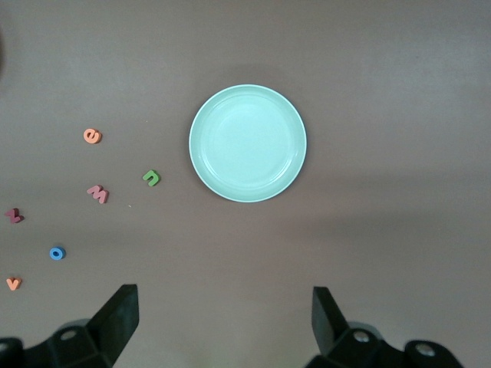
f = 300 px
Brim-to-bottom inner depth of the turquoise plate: 2 cm
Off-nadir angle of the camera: 13 degrees
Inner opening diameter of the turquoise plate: 19 cm
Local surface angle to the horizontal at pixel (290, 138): 27 degrees
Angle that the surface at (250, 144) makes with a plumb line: 90 degrees
